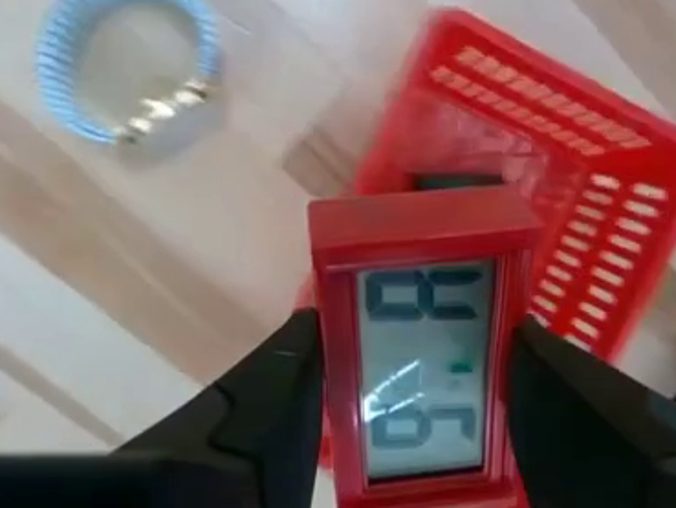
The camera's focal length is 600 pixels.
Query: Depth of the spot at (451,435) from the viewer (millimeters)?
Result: 102mm from the camera.
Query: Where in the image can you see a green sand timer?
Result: I can't find the green sand timer in this picture.
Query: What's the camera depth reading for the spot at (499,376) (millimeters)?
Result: The depth is 98mm.
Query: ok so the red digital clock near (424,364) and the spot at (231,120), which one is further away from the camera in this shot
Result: The farther one is the spot at (231,120).
